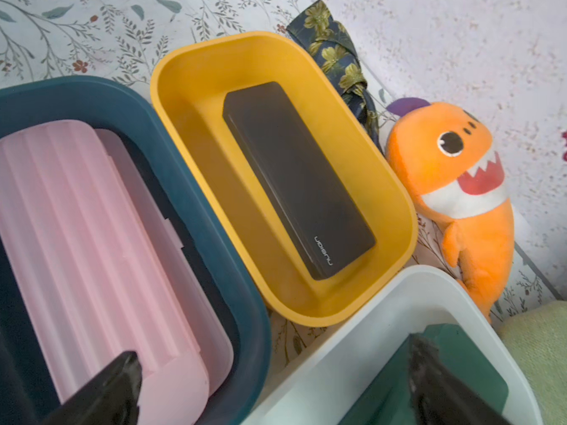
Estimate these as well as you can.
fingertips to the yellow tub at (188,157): 6.1 in.
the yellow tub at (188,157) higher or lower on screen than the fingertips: Higher.
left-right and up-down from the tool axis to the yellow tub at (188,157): Left by 2.6 in, up by 1.0 in.
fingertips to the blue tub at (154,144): 7.4 in.
